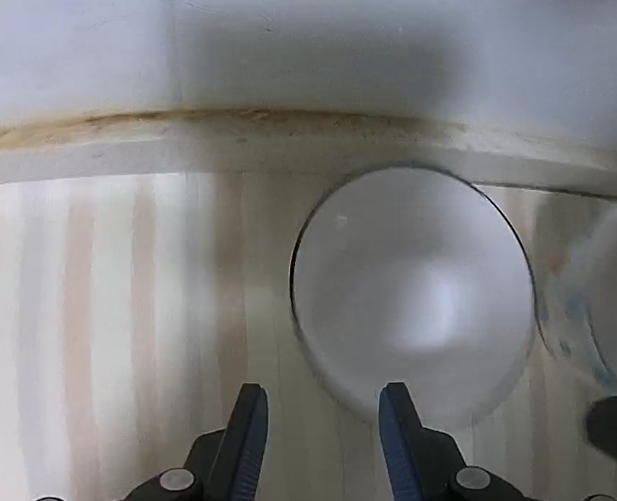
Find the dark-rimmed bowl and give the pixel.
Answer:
[410,295]

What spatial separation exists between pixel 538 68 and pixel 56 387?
0.298 m

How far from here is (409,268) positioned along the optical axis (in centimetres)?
20.3

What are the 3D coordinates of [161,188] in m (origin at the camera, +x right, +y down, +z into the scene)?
(-0.078, -0.033, 0.226)

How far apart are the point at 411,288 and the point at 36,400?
0.196 meters

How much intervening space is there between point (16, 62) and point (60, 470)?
0.198m

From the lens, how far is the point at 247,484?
0.287 ft

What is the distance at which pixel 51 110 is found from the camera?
0.198 meters

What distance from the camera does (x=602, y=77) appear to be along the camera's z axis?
20.0cm

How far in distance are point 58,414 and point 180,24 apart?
19.1 cm

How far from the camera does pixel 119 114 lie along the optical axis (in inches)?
8.06

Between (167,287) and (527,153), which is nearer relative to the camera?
(167,287)

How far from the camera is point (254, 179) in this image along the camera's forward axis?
23.8 cm

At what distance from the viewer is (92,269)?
209 mm

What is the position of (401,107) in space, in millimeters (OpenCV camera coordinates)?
(51, -80, 236)

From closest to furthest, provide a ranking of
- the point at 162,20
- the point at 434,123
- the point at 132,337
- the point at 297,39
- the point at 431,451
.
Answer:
1. the point at 431,451
2. the point at 162,20
3. the point at 297,39
4. the point at 132,337
5. the point at 434,123

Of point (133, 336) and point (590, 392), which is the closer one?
point (133, 336)

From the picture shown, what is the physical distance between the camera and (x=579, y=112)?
23.9cm
